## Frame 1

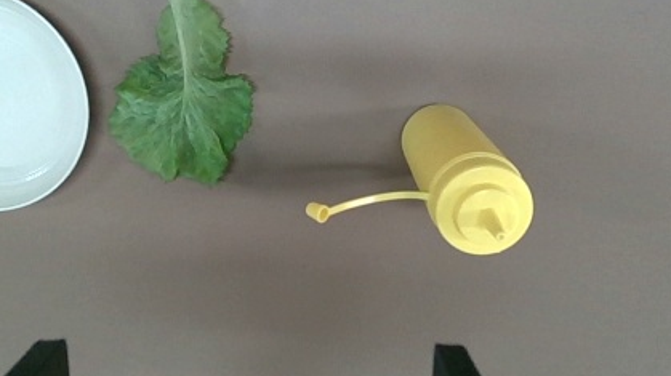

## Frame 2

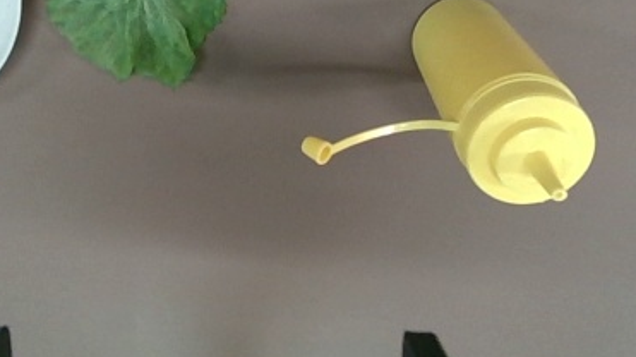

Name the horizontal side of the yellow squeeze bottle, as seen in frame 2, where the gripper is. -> left
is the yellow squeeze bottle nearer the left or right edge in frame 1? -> right
